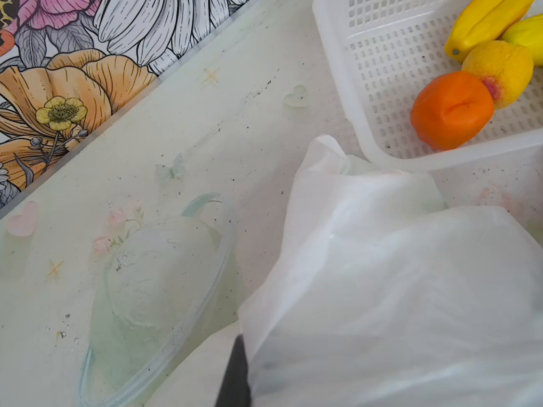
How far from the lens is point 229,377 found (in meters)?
0.076

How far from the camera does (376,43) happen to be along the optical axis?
429 mm

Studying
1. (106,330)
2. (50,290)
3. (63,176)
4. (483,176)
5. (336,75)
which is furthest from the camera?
(63,176)

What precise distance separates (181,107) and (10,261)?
31.3cm

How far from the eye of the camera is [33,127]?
43.4 cm

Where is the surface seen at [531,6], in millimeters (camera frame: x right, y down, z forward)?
(328, -233, 407)

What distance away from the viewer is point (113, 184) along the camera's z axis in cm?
44.9

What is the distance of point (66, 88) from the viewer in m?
0.424

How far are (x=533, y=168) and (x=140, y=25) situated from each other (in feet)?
1.671

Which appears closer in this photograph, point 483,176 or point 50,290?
point 483,176

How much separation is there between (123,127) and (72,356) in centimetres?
28.8

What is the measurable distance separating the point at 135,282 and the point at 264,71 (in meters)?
0.317

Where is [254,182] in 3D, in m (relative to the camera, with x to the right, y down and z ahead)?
(-0.023, -0.027, 0.415)

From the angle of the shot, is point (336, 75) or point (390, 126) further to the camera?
point (390, 126)

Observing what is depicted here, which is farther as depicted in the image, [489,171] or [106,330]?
[106,330]

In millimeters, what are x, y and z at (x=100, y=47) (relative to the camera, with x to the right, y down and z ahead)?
(-233, -198, 413)

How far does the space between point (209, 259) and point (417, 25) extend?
0.396 m

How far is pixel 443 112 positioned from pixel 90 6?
419mm

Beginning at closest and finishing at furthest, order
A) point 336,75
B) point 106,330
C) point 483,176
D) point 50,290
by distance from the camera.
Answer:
point 336,75 < point 483,176 < point 106,330 < point 50,290

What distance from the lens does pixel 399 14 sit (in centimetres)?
43.3

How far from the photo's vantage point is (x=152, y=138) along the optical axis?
45.8 centimetres

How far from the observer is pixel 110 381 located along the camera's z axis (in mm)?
383

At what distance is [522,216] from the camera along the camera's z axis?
13.90 inches
